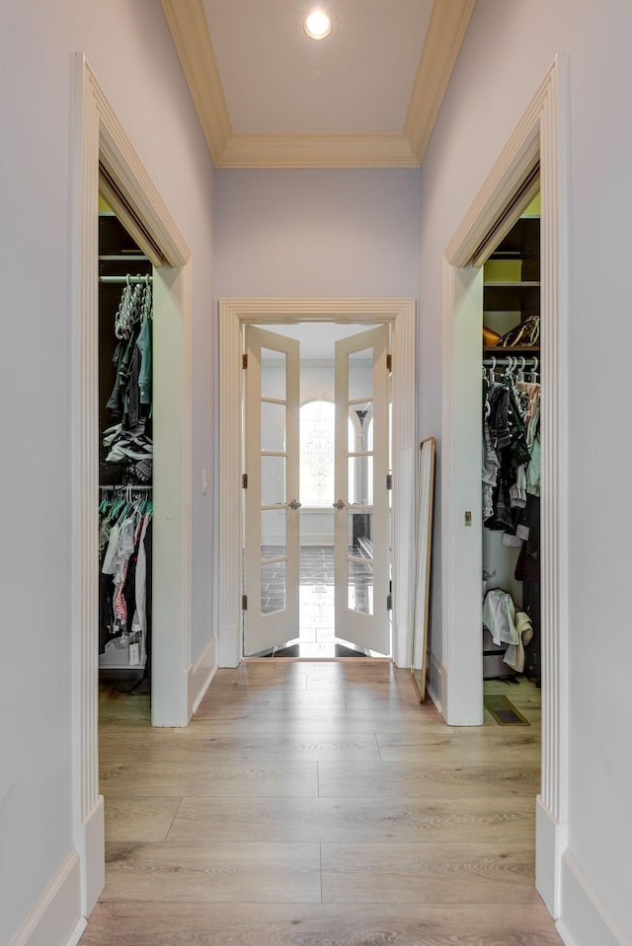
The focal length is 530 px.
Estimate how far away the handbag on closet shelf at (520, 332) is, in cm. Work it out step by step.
Endpoints: (502, 337), (539, 337)
Real size: about 21.2 cm
Size in pixels = 539 - 502 = 37 px
Depth = focal length * real size / size in pixels = 530 * 21.2 / 37 = 303.7 cm
